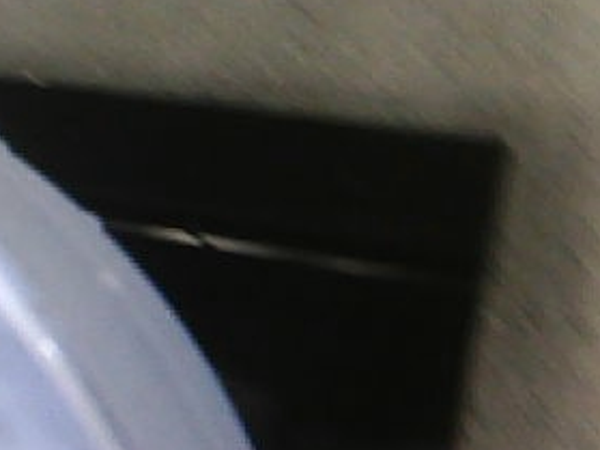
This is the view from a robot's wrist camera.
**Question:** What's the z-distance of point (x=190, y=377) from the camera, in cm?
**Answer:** 9.9 centimetres

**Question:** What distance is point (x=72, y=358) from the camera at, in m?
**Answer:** 0.079 metres

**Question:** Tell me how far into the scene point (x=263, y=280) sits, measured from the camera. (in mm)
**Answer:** 351 millimetres

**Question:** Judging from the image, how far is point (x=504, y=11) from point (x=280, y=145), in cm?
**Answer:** 8.8 centimetres

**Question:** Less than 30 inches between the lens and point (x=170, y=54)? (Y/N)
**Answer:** Y

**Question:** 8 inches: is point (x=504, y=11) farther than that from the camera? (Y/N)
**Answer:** Y

